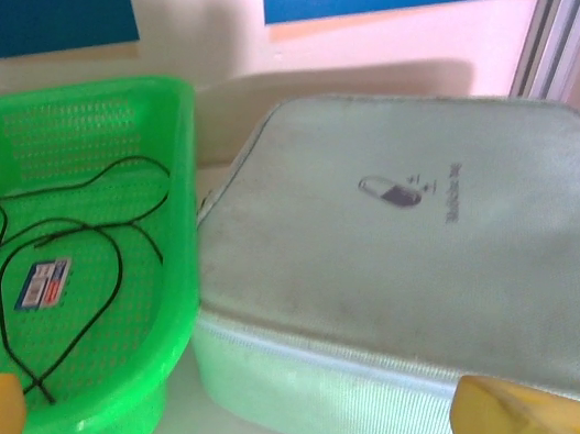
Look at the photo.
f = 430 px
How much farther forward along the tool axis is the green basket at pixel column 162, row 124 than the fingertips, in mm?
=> Roughly 363 mm ahead of the tips.
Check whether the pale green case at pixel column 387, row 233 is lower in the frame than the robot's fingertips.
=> No.
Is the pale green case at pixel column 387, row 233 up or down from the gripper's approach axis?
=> You'd move down.
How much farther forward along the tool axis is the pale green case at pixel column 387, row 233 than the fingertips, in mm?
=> Roughly 133 mm ahead of the tips.
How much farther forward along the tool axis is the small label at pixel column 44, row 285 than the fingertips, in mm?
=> Roughly 221 mm ahead of the tips.
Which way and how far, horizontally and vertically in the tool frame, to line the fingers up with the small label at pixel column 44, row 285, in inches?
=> It's 6.0 in to the left and 4.4 in down in the gripper's frame.
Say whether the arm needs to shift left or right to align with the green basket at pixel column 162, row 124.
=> Looks like left.
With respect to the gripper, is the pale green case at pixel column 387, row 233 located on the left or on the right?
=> I'd say right.
